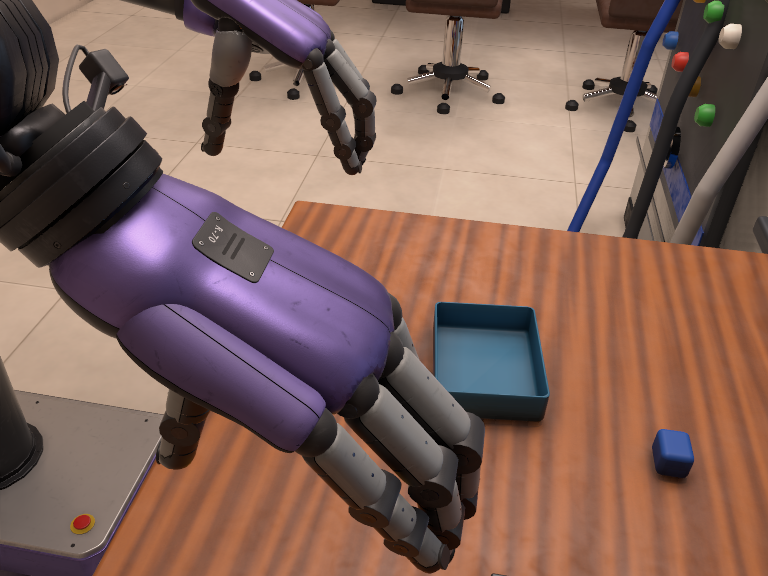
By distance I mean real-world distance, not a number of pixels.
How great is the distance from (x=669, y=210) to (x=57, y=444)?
178.4cm

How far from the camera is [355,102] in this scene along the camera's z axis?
3.010 ft

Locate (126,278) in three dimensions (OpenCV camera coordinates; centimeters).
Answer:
(-12.3, -0.5, 33.9)

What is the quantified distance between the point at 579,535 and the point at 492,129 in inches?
120.22

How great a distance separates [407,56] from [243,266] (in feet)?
14.290

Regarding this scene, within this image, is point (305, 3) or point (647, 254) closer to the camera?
point (647, 254)

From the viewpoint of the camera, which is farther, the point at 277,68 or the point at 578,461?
the point at 277,68

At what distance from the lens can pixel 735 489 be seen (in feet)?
2.861

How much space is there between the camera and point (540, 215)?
297.8 centimetres

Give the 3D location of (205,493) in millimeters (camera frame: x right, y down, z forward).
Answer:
(-213, 246, 846)

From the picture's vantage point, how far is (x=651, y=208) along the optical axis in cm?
255.1

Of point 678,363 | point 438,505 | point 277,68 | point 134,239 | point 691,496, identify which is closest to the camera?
point 134,239

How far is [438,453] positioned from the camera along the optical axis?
41.0cm

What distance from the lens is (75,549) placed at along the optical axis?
54.79 inches

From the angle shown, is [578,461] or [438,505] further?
[578,461]

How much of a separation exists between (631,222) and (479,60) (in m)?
2.575

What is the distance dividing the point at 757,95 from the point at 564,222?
152.1cm

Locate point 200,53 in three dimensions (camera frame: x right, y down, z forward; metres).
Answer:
(-1.145, -1.463, 4.416)

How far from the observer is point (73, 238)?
1.106 ft

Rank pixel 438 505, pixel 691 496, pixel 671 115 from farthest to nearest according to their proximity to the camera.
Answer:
pixel 671 115 > pixel 691 496 > pixel 438 505

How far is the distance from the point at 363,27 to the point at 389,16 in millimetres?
326

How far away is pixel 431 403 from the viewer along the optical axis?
418mm

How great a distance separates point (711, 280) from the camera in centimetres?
122.1
